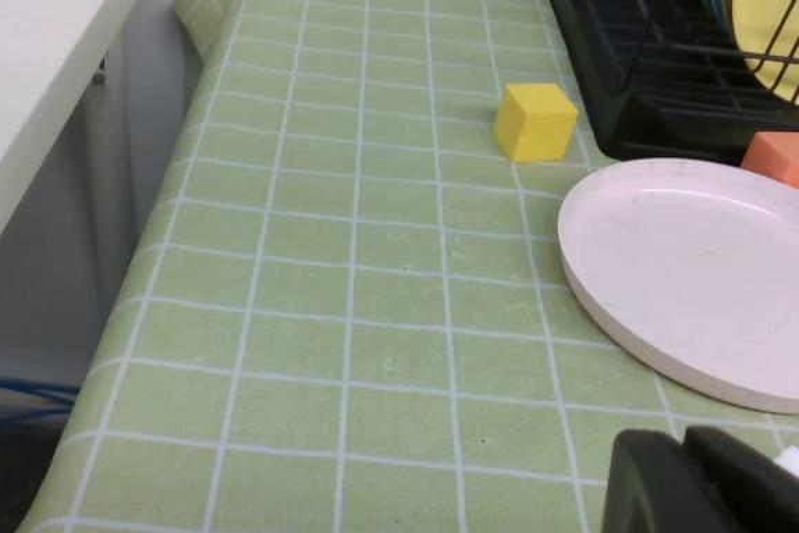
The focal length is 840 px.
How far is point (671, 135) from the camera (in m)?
0.545
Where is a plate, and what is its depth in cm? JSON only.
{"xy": [679, 249], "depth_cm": 48.3}
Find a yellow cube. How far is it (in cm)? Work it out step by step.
Location: (538, 117)
Opposite edges: (494, 122), (575, 122)
Apparent size = 575 - 494 = 81 px
Physical size ≈ 5.3 cm
Depth = focal length * physical size / apparent size = 840 * 5.3 / 81 = 55.0 cm
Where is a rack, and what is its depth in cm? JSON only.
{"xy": [670, 86], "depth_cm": 59.5}
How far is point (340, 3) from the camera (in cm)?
72.6
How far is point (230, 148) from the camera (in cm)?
53.2
